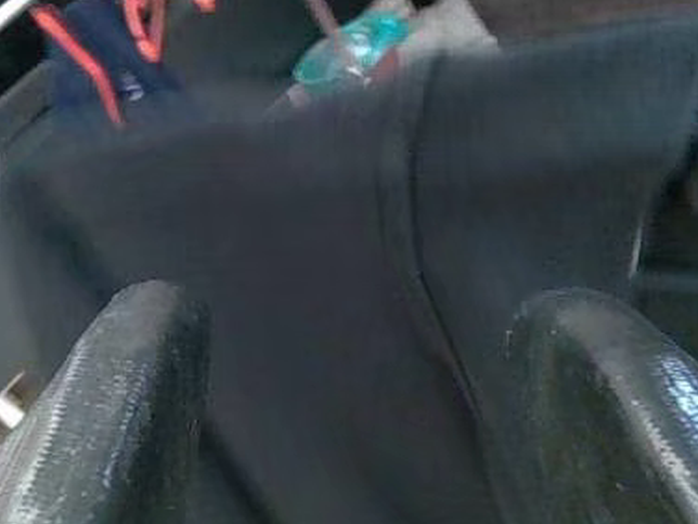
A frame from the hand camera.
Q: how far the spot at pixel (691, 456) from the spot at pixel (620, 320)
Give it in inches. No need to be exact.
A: 1 in.
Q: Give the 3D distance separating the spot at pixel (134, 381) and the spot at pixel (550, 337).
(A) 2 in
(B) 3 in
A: A
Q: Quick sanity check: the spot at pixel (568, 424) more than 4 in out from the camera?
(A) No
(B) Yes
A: A
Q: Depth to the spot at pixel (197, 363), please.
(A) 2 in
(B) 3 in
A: B
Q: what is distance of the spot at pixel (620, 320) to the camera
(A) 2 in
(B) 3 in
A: B
